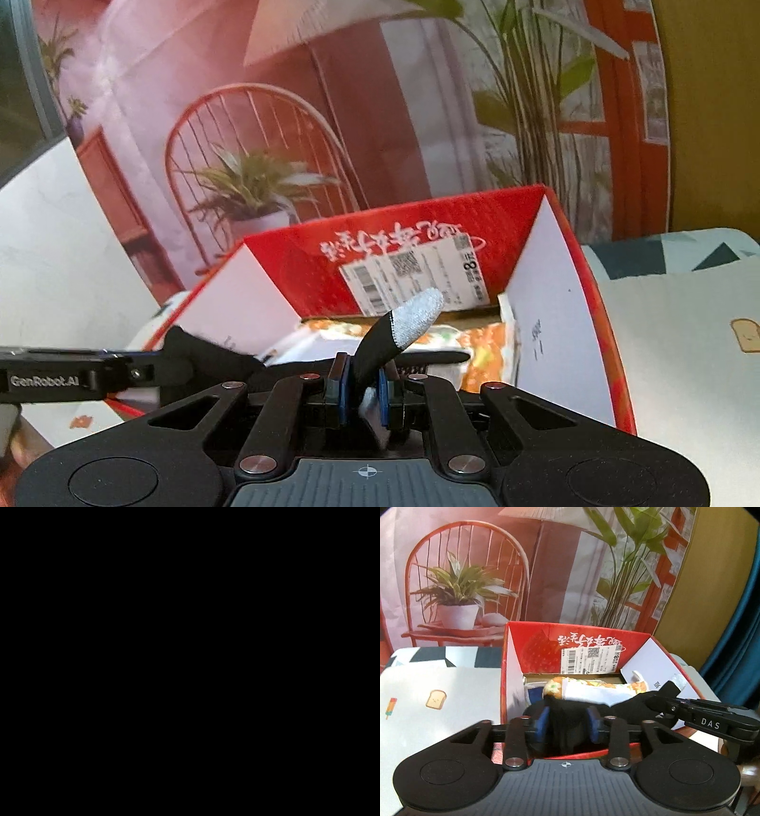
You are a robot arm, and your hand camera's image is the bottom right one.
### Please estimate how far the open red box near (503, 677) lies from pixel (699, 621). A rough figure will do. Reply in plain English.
About 0.73 m.

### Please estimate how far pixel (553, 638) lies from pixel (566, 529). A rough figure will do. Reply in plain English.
About 0.32 m.

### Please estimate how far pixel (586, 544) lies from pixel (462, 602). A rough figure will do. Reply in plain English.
About 0.39 m.

